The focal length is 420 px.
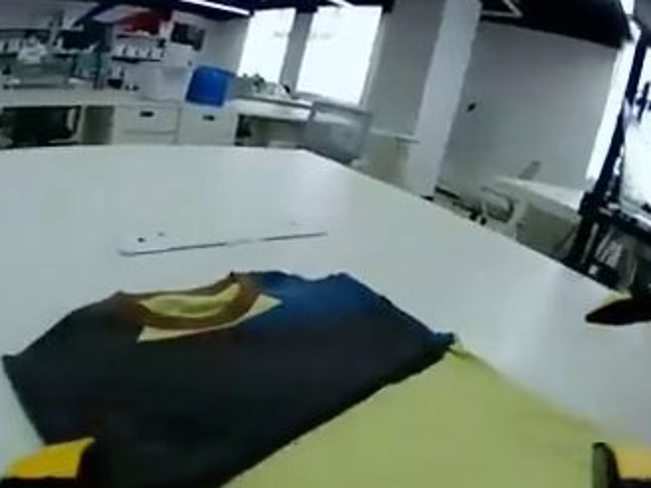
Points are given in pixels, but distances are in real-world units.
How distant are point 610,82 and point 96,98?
504.3 cm

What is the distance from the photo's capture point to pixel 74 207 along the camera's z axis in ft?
1.663

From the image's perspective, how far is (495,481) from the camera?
0.220 metres

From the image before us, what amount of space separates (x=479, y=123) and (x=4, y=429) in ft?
18.317

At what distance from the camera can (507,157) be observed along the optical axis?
4.816 metres

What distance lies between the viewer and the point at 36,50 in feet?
13.286

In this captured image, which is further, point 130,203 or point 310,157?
point 310,157

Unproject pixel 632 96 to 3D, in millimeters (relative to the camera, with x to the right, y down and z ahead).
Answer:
(748, -383, 783)

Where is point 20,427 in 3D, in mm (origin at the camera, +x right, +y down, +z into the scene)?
(-182, 103, 180)

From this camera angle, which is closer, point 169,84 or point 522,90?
point 169,84

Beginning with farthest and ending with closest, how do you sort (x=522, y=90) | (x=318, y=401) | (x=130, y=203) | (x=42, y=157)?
(x=522, y=90)
(x=42, y=157)
(x=130, y=203)
(x=318, y=401)

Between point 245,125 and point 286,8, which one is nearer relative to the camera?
point 245,125

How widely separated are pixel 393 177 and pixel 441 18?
6.171ft

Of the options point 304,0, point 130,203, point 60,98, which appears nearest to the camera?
point 130,203

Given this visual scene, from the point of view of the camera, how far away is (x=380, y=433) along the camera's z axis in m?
0.249

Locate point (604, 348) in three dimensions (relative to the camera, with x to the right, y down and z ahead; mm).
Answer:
(358, 129, 440)

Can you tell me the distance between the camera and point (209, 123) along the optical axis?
2.439 m

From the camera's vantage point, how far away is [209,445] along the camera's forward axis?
0.203 m

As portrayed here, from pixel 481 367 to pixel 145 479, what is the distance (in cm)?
29.1

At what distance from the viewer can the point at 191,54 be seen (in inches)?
91.58

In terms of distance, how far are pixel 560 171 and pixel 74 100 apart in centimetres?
482.0

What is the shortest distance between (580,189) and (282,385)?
16.379ft

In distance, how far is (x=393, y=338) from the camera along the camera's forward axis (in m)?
0.351
